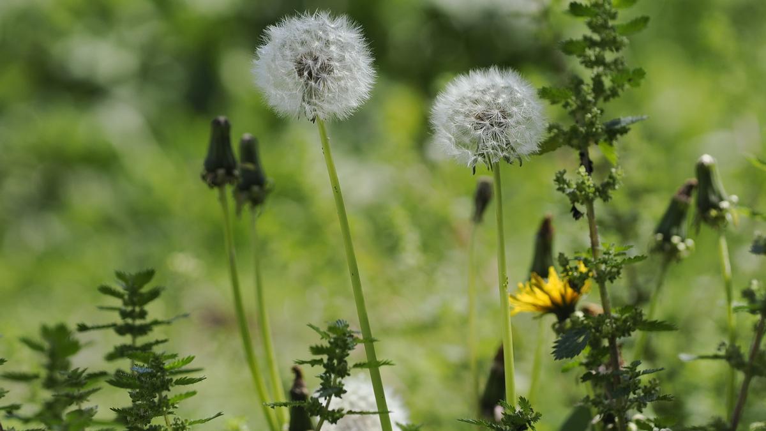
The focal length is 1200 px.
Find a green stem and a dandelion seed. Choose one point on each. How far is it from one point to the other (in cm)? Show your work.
Green stem: pixel (503, 297), depth ≈ 44.6 cm
Dandelion seed: pixel (314, 67), depth ≈ 45.3 cm
Offset in the image plane ≈ 11.2 cm
Depth offset = 45.3 - 44.6 = 0.7 cm
Total distance = √(offset in the image plane² + depth offset²) = √(11.2² + 0.7²) = 11.2 cm
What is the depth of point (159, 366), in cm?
42.0
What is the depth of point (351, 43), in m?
0.46
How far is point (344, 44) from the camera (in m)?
0.46
